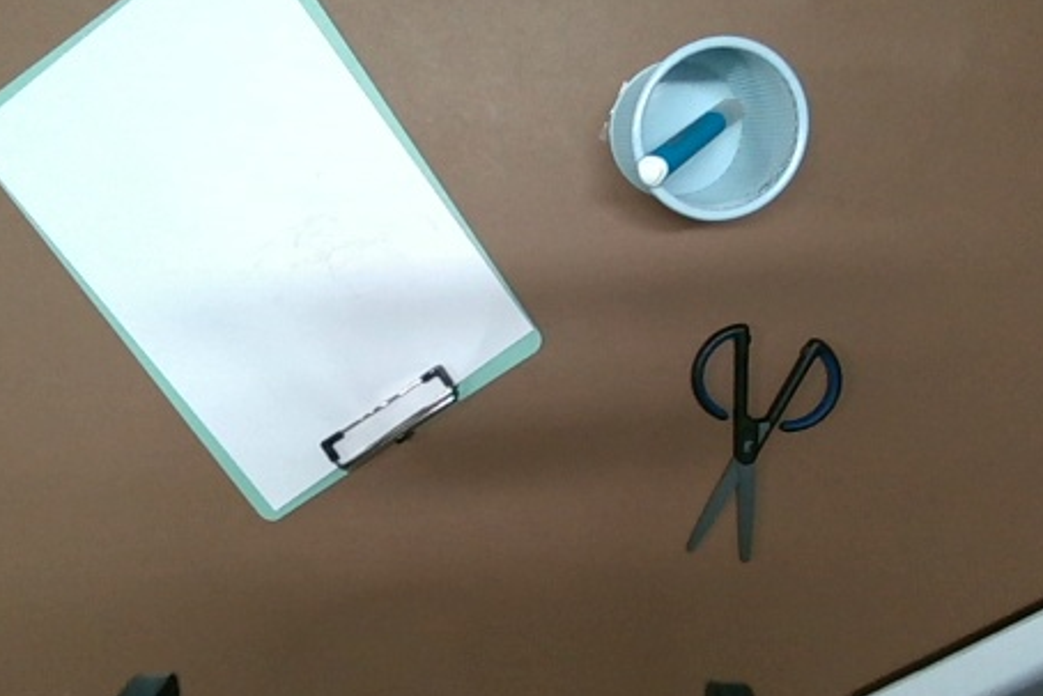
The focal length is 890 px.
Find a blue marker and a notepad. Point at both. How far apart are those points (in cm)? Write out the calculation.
Blue marker: at (704, 129), depth ≈ 48.2 cm
Notepad: at (210, 159), depth ≈ 53.6 cm
Difference across the image ≈ 28.7 cm
Depth difference = 53.6 − 48.2 = 5.4 cm
Straight-line distance = √(difference across the image² + depth difference²) = √(28.7² + 5.4²) = 29.2 cm
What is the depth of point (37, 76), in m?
0.523
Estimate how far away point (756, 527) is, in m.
0.605
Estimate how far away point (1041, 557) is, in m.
0.617
